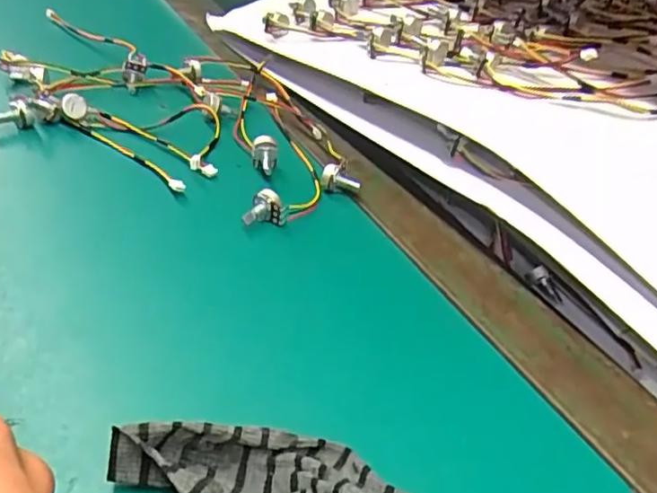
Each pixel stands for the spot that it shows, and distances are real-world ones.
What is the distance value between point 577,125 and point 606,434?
0.195m

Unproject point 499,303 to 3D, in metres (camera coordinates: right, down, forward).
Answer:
(0.089, 0.029, 0.325)

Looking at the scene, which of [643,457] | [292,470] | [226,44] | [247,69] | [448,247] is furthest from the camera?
[226,44]

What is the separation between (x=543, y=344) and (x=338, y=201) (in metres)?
0.152

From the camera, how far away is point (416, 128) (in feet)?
1.272

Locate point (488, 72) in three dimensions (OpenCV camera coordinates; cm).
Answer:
(10.2, -11.1, 40.1)

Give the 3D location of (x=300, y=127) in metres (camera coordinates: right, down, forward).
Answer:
(-0.020, -0.084, 0.446)

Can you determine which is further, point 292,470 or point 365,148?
point 365,148

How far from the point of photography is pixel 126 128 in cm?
41.7

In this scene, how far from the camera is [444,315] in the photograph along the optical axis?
32.2 centimetres

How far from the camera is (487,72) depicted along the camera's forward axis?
0.399 m

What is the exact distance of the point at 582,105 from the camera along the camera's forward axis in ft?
1.225

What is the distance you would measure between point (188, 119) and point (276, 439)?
281 millimetres

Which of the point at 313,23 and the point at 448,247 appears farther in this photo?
the point at 313,23

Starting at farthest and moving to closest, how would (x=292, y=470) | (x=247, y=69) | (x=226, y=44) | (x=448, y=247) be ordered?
(x=226, y=44) > (x=247, y=69) > (x=448, y=247) > (x=292, y=470)

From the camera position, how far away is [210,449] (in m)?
0.236

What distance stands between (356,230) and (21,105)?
0.228 metres

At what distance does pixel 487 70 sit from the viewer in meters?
0.400

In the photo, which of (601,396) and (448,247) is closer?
(601,396)

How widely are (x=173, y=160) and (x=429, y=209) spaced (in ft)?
0.548

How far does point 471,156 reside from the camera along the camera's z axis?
363 mm

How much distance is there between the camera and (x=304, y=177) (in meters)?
0.403

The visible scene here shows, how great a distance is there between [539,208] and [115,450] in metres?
0.231
